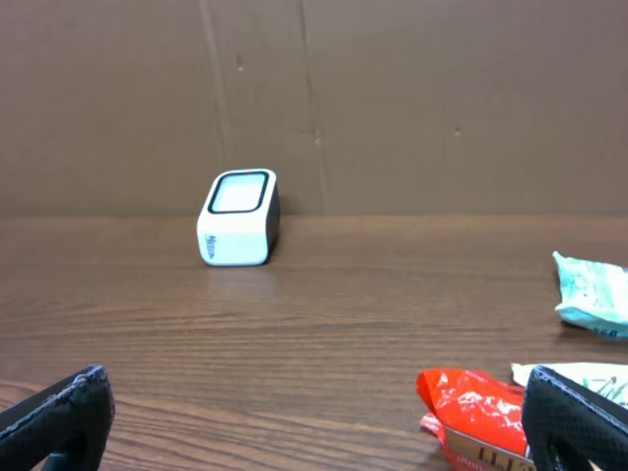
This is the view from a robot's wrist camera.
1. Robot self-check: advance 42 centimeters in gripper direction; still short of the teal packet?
no
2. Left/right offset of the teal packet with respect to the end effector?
right 24.7 centimeters
